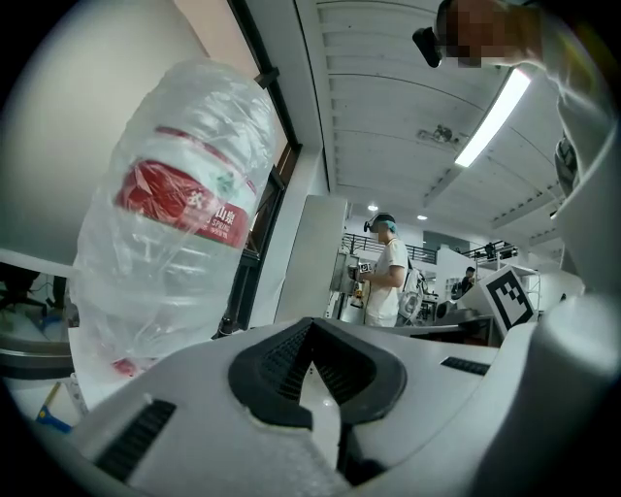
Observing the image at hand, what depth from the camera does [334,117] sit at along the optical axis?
1.52 m

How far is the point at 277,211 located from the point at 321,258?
685mm

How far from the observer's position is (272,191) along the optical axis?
1483 mm

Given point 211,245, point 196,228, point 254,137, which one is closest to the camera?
point 196,228

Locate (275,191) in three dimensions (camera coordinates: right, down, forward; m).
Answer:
(-0.384, -0.589, 1.498)

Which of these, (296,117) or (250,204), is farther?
(296,117)

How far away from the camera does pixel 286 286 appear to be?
51.12 inches

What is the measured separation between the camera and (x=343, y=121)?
155.0 centimetres

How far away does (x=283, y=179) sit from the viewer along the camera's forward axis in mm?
1581

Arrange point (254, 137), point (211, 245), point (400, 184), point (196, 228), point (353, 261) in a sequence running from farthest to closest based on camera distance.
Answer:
1. point (400, 184)
2. point (353, 261)
3. point (254, 137)
4. point (211, 245)
5. point (196, 228)

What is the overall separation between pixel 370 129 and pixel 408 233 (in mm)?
2473

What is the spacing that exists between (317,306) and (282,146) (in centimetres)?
179.4

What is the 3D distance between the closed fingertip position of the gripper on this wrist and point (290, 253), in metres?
1.28

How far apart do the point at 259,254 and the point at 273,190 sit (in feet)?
2.28

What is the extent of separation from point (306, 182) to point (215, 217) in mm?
1584

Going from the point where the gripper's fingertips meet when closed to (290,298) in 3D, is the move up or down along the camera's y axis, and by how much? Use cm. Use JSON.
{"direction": "down", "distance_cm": 41.5}

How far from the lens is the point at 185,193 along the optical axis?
0.348 feet

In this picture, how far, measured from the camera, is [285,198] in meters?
1.55

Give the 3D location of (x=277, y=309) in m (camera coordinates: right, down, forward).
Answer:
(-0.308, 0.573, 1.259)

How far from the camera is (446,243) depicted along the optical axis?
2832 mm

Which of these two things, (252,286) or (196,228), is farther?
(252,286)

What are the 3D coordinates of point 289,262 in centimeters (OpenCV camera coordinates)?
(-19.8, 15.1, 135.2)

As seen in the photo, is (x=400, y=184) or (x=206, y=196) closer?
(x=206, y=196)

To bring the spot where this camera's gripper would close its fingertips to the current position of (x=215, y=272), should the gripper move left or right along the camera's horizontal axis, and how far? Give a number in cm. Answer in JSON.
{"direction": "left", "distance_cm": 13.0}

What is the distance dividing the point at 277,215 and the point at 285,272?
23.77 inches

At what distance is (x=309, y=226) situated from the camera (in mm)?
1413

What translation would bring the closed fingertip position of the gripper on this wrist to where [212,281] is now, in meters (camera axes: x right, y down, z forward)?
(-0.135, -0.007, 0.057)
